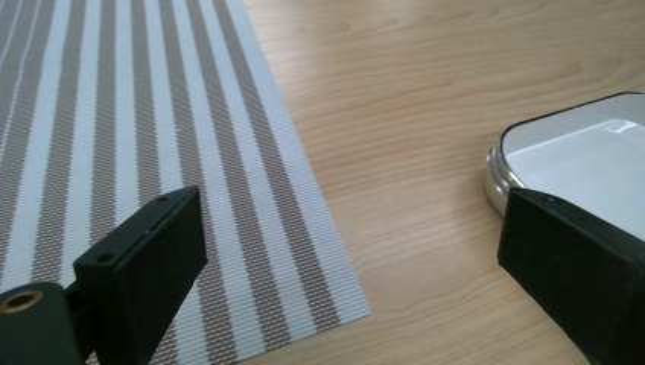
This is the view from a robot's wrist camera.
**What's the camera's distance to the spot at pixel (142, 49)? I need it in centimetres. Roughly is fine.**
About 24 cm

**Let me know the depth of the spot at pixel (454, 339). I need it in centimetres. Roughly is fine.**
About 15 cm

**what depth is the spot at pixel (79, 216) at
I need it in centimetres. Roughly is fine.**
About 16 cm

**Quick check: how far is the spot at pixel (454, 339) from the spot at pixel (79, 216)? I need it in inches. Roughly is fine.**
About 7 in

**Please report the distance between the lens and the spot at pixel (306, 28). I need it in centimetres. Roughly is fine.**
About 28 cm

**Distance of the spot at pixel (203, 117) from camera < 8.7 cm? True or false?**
False

